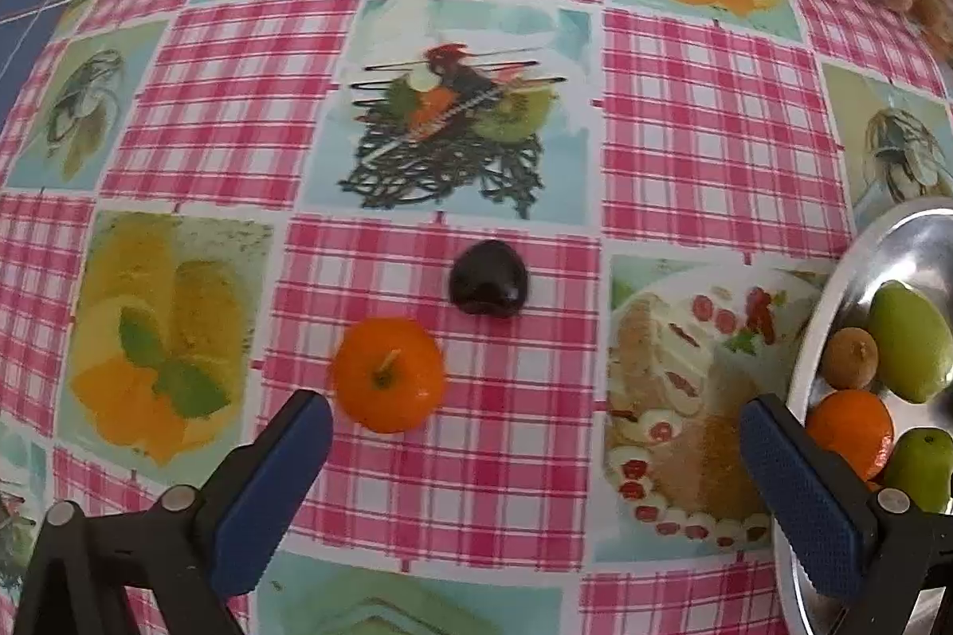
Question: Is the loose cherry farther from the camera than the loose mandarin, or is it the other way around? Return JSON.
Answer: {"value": "loose cherry"}

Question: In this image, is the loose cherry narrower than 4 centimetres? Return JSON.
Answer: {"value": true}

